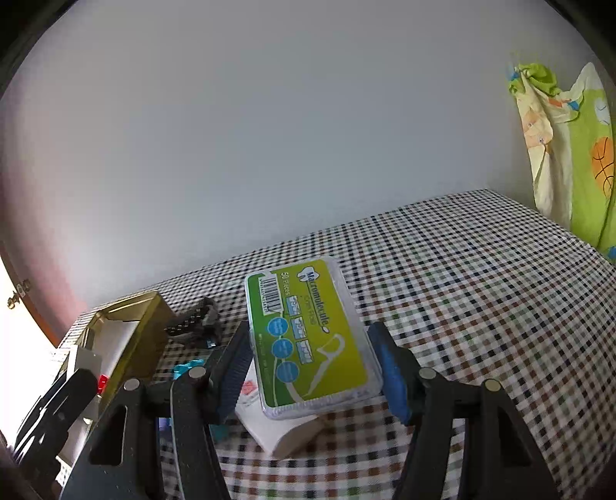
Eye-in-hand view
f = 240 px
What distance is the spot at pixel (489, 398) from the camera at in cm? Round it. 5cm
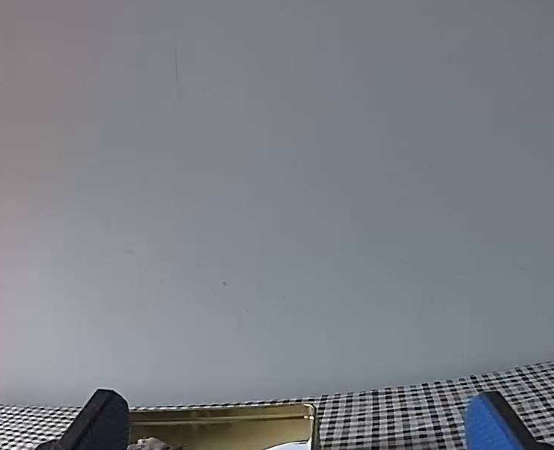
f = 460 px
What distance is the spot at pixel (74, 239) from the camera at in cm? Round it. 53cm
